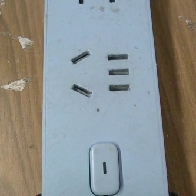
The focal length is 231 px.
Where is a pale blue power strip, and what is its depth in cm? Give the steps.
Location: (103, 103)
Edges: (43, 126), (162, 126)
Span in pixels = 162 - 43 = 119 px
Actual span ≈ 4.3 cm
Distance from the camera = focal length * actual span / span in pixels = 231 * 4.3 / 119 = 8.3 cm
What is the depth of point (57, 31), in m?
0.092
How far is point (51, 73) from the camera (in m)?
0.088
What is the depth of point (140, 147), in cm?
8.2
